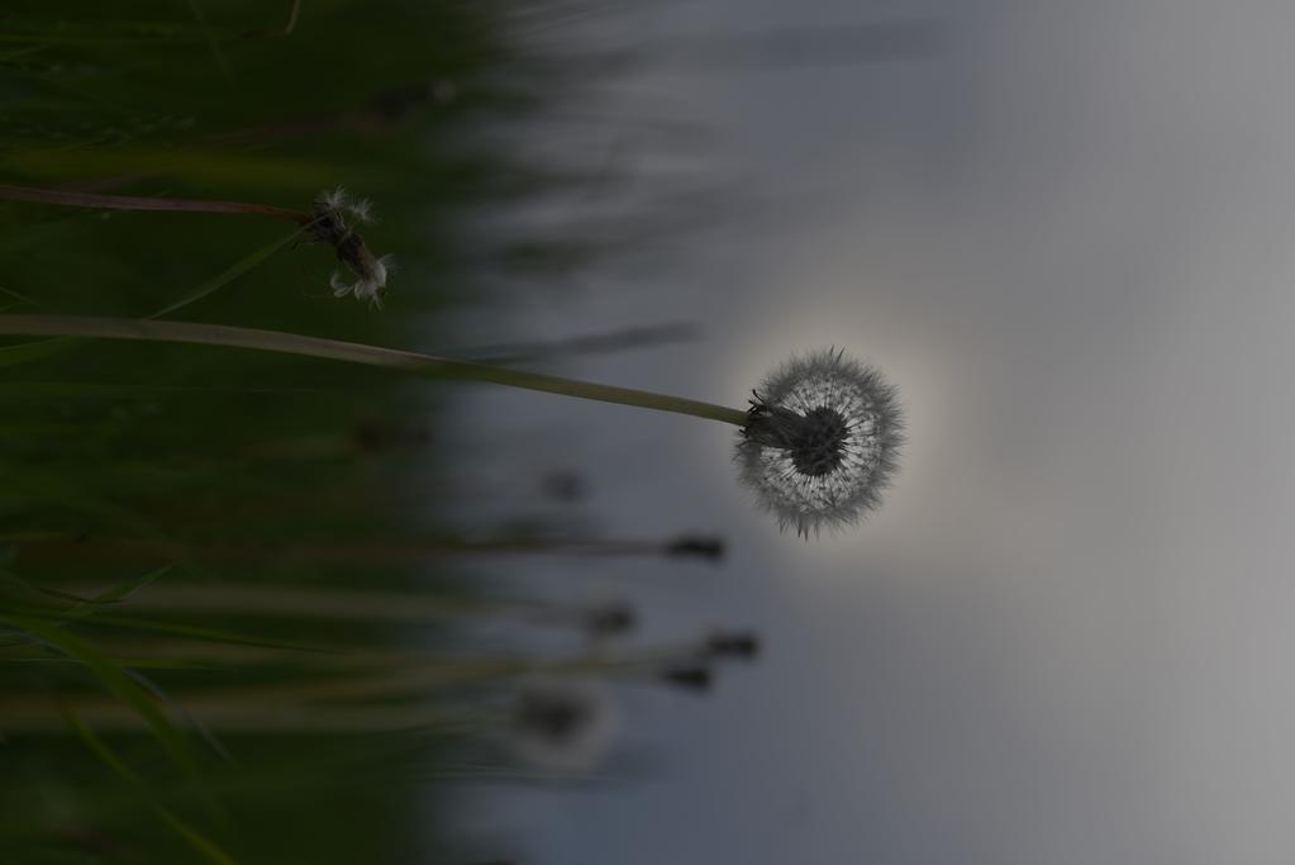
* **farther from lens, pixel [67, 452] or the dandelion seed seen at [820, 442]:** Pixel [67, 452].
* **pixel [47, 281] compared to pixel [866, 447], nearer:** Pixel [866, 447].
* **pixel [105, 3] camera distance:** 0.35 m.
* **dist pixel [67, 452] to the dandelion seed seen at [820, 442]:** 0.21 m.
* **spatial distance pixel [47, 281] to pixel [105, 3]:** 0.09 m.
